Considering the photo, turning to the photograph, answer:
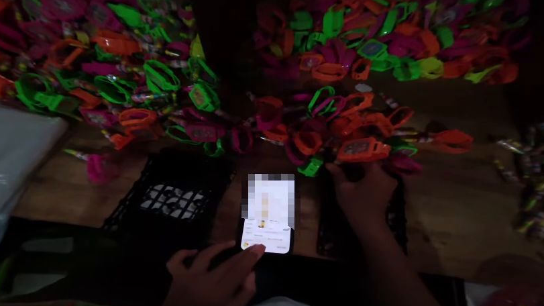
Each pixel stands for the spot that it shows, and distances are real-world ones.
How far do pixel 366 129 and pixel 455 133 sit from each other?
139mm

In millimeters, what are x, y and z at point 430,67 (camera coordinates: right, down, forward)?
(288, -202, 446)

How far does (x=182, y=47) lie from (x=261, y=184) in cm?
30.8

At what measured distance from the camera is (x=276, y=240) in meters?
0.270

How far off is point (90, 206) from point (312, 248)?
0.334 m

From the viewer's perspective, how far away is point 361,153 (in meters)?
0.256

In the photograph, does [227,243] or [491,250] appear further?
[491,250]

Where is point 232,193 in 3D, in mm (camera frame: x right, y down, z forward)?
(-59, 80, 303)

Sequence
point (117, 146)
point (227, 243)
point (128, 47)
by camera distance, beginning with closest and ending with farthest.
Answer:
1. point (227, 243)
2. point (117, 146)
3. point (128, 47)

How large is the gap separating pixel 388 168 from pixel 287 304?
0.310m

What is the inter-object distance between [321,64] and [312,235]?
392 millimetres

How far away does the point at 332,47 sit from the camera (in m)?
0.439

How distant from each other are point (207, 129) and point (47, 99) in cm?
23.3

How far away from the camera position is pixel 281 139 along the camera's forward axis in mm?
339

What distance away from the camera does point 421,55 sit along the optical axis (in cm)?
45.4

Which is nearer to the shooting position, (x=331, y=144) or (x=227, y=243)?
(x=227, y=243)

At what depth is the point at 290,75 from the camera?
418mm

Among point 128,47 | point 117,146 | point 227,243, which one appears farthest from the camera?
point 128,47

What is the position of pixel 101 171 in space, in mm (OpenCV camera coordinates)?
(-244, 35, 282)

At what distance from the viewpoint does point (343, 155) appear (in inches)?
10.48

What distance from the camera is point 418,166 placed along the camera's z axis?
0.340 metres

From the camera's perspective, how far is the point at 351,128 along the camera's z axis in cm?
35.1
